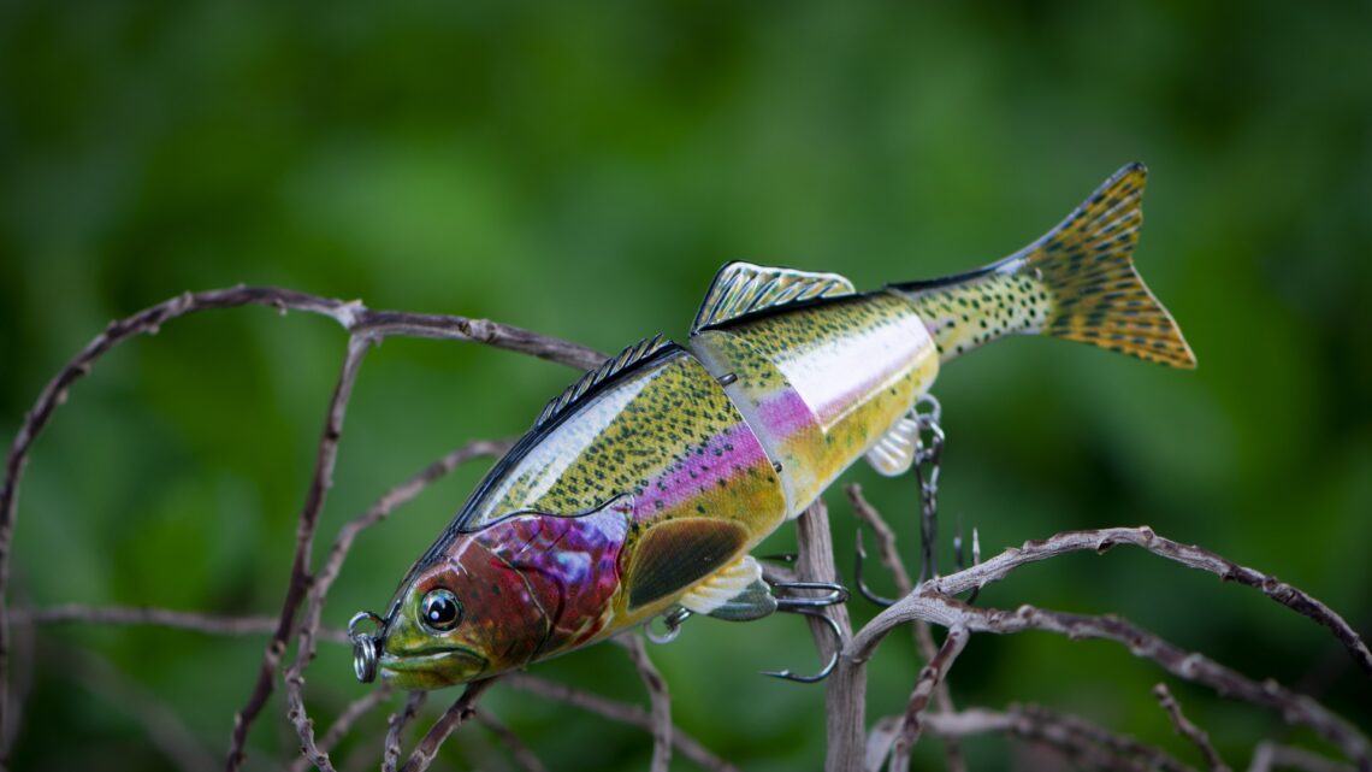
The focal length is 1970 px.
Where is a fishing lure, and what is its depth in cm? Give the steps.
Pixel: (734, 446)
Endpoints: (356, 652), (1139, 218)
Apparent span = √((1139 − 356)² + (652 − 218)²) = 895 px
True span ≈ 16.3 cm
Depth = focal length × true span / apparent span = 1970 × 16.3 / 895 = 35.9 cm
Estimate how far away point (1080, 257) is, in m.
0.404
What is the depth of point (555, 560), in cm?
34.1
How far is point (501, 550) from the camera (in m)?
0.340
